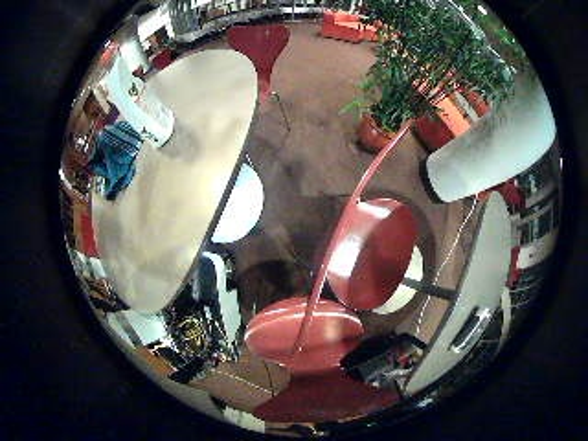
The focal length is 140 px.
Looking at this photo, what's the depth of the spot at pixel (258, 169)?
Roughly 106 cm from the viewpoint.
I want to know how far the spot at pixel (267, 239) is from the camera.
90 cm or so.
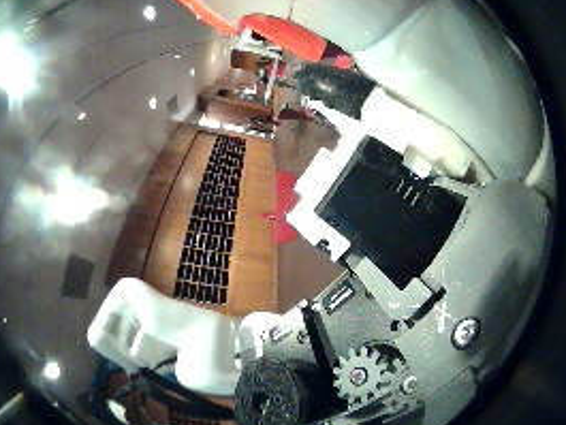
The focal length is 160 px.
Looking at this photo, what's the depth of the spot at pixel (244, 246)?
Roughly 278 cm from the viewpoint.
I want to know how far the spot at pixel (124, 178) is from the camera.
169 cm or so.
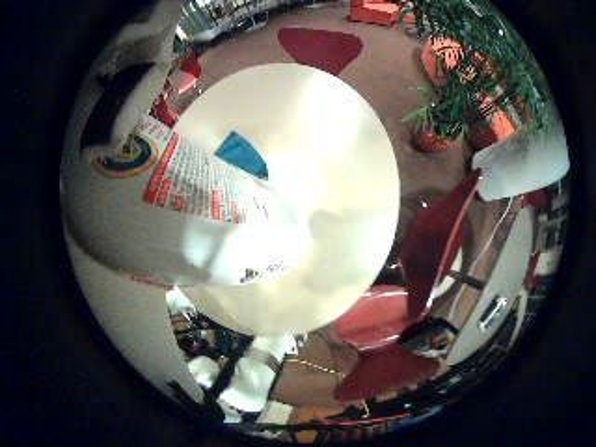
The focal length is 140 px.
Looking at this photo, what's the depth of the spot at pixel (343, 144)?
Roughly 33 cm from the viewpoint.
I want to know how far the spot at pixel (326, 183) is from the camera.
32 cm or so.
